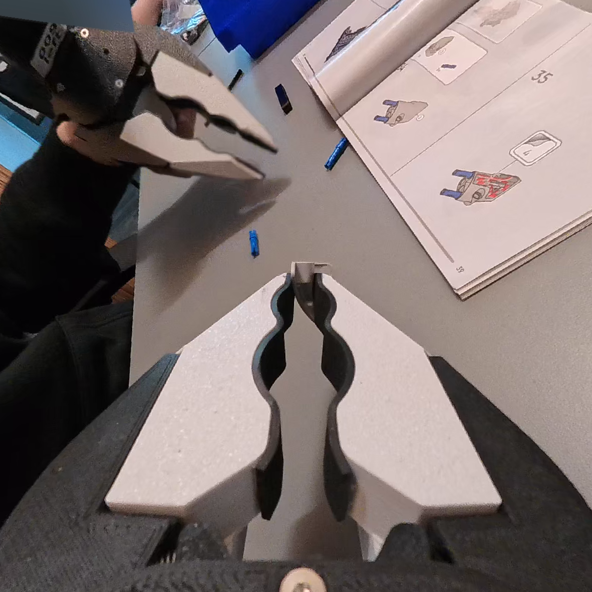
> What distance is the booklet seen at (577, 124) from the camera at in m? A rough figure will do.
Roughly 0.17 m from the viewpoint.
> Please give distance of the booklet seen at (577, 124) from the point at (360, 479). Measure in m. A rough figure will do.
Just about 0.19 m.
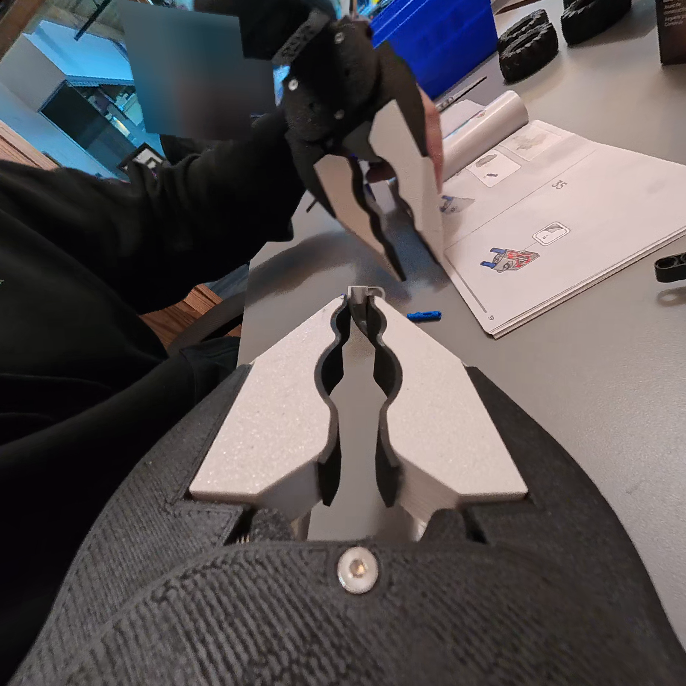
> What distance is the blue pin seen at (424, 315) from the camera at in m? A rough figure will do.
Roughly 0.22 m from the viewpoint.
> Please give distance of the blue pin seen at (424, 315) from the blue bin seen at (436, 18). Measure in m. A rough figure will do.
Just about 0.46 m.
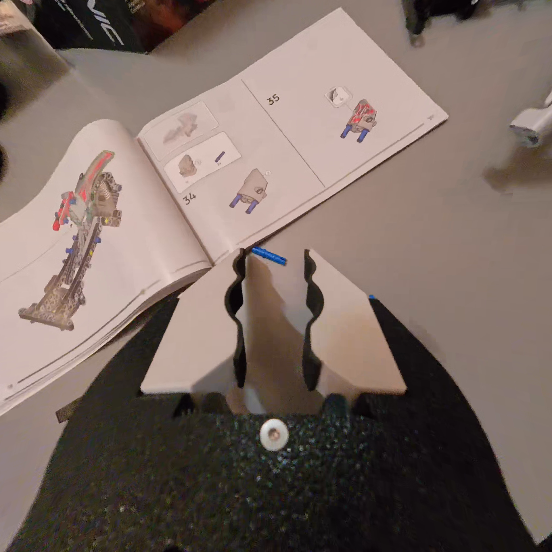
> What distance is the grey table seen at (418, 268) from the camera at in m? A rough figure will do.
Roughly 0.15 m from the viewpoint.
> Please give distance of the open instruction booklet seen at (268, 134) from the blue pin seen at (268, 256). Measure in m. A rough figure will do.
Just about 0.09 m.
